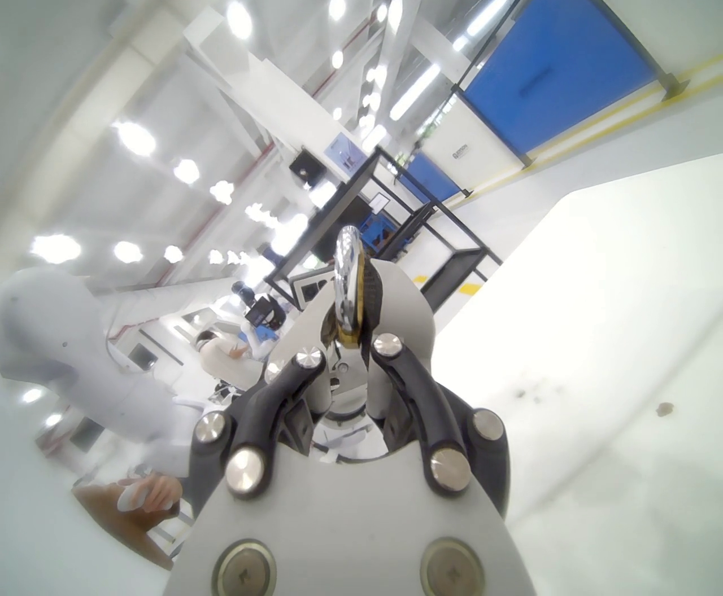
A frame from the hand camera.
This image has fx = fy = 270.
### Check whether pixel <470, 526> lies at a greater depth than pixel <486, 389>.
no

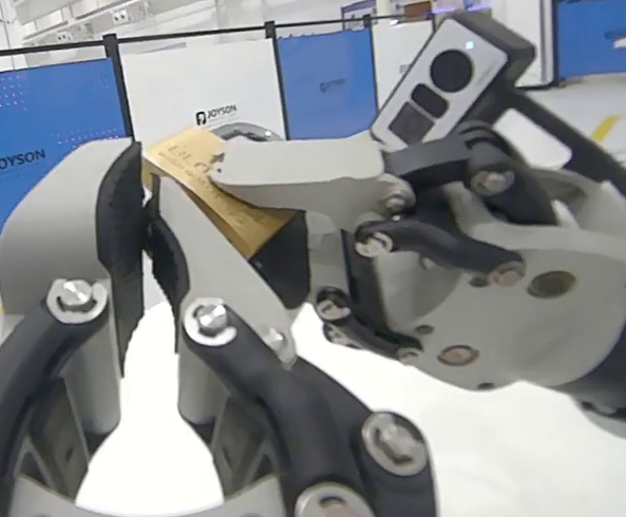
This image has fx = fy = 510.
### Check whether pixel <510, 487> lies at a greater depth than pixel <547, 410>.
no

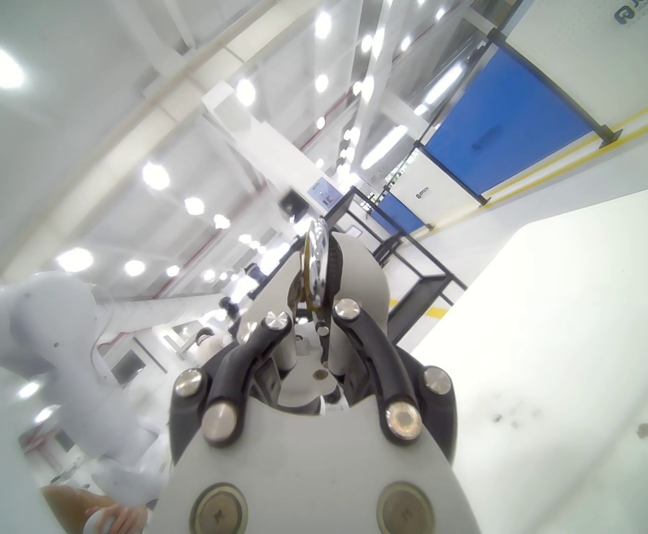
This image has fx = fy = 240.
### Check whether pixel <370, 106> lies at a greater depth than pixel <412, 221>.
yes

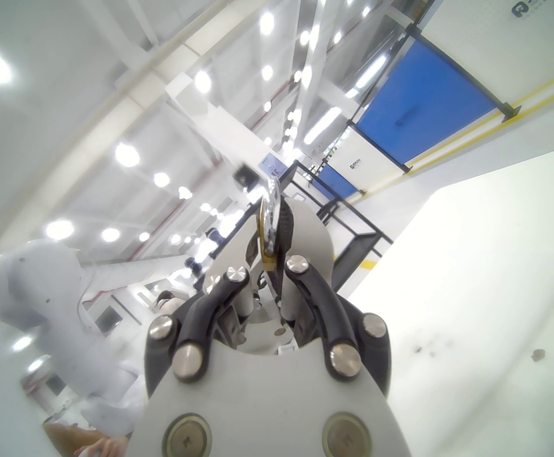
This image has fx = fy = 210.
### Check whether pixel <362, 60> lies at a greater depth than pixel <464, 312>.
yes

